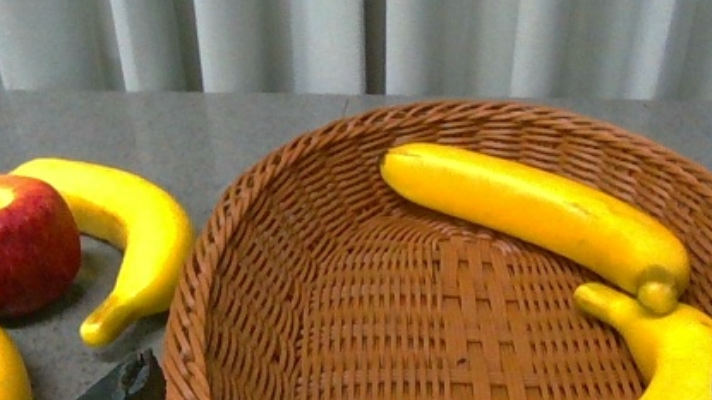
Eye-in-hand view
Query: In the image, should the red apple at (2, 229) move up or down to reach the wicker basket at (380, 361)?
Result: down
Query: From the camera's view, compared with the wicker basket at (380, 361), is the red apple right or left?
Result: left
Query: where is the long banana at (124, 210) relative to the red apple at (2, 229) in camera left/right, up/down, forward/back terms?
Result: 0.041 m right, 0.009 m up, 0.055 m forward
